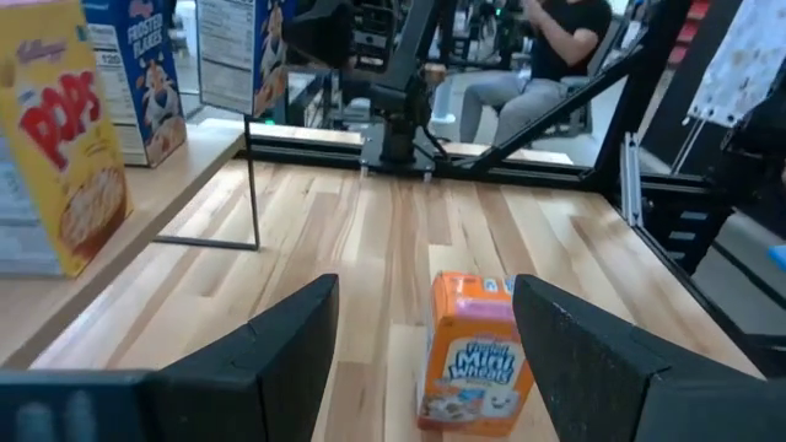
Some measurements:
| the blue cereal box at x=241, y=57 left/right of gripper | left |
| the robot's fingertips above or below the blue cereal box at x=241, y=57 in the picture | below |
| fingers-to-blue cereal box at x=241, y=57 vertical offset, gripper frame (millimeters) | up 70 |
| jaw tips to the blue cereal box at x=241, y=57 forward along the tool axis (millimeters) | 187 |
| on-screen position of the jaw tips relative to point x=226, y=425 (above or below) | above |
